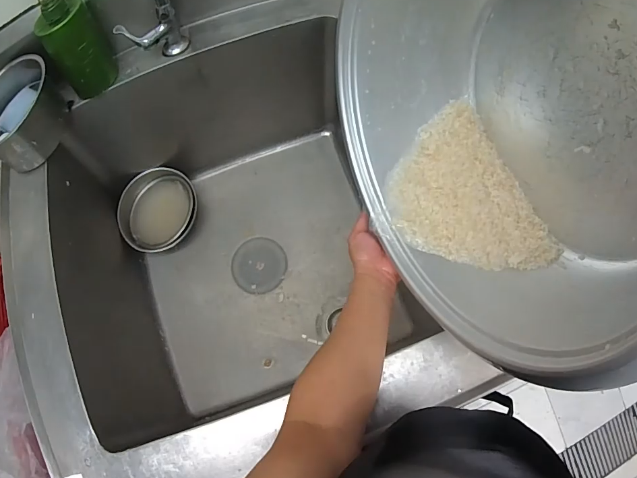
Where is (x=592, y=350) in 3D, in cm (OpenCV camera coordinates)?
(18.9, 7.7, 23.5)

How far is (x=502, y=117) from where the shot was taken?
45.5 cm

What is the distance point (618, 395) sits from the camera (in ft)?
3.824

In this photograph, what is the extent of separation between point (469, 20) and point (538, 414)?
4.169 ft

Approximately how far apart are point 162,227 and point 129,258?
105mm

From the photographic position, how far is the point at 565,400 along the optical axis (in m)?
1.183

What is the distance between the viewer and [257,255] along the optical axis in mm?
872

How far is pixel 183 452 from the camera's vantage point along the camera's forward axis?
43.2 centimetres

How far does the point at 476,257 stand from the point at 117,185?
0.704m

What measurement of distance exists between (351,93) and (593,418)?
1421 mm

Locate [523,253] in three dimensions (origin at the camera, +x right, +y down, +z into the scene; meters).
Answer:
(0.233, 0.015, 0.433)

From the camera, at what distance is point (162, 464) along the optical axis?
1.408ft

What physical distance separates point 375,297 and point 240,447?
0.778 feet

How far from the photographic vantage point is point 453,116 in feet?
1.642

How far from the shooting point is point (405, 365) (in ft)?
1.481

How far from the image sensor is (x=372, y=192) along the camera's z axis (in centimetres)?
48.9

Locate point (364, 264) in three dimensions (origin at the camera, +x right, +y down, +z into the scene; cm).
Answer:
(5.5, 3.1, 49.3)

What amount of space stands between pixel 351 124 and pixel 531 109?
0.209 m
